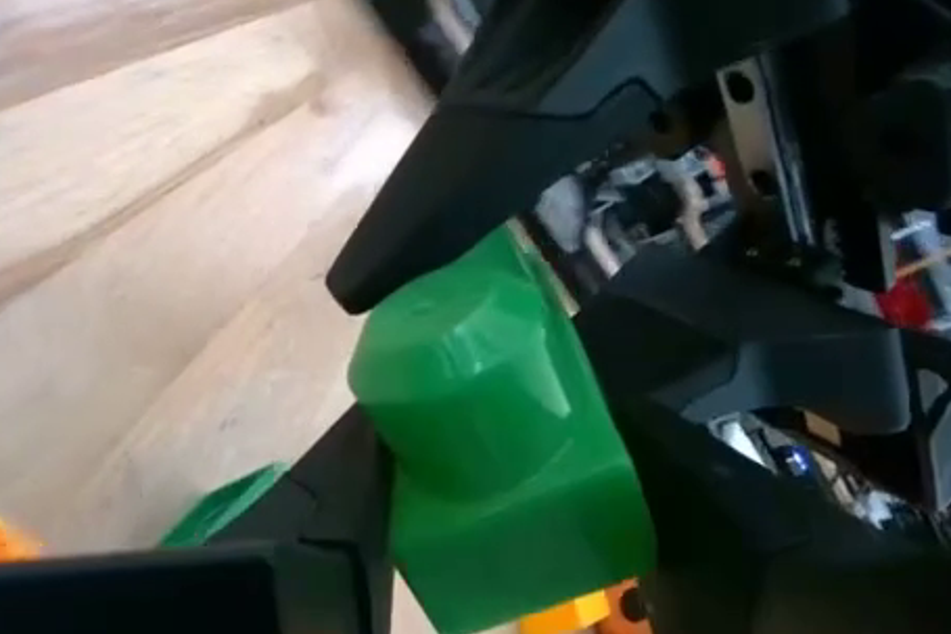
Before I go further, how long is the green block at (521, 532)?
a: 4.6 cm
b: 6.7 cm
a
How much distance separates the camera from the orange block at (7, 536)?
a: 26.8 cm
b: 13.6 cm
b
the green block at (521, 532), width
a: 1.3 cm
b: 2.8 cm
b
